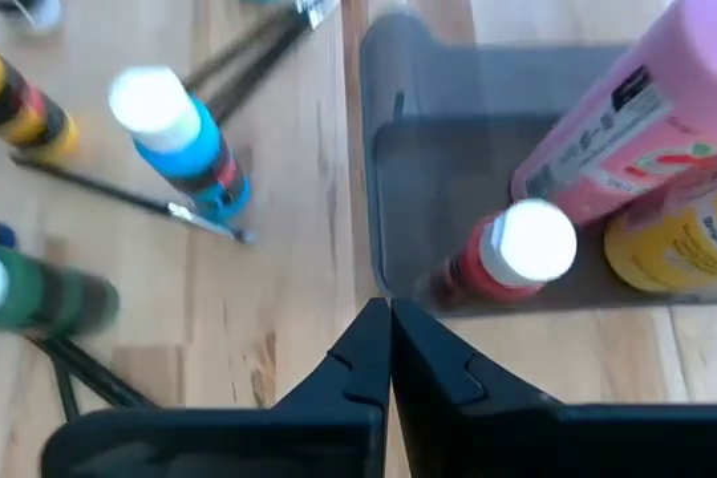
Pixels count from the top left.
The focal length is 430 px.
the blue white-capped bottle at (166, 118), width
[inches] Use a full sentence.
Edge to edge, the blue white-capped bottle at (166, 118) spans 1.3 in.
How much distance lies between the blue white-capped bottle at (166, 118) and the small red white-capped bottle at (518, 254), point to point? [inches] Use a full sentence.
A straight line from the blue white-capped bottle at (166, 118) to the small red white-capped bottle at (518, 254) would be 5.2 in long.
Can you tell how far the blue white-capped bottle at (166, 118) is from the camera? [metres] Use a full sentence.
From where the picture was taken, the blue white-capped bottle at (166, 118) is about 0.157 m away.
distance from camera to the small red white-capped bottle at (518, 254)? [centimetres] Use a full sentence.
Relative to the camera, the small red white-capped bottle at (518, 254) sits at a depth of 13.9 cm.
